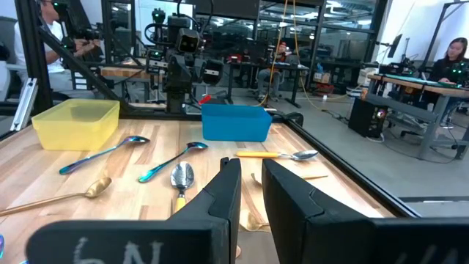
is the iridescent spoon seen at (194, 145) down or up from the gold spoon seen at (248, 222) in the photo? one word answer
up
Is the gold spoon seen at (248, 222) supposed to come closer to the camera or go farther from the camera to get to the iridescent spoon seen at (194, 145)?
farther
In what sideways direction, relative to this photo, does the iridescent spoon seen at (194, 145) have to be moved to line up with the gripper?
right
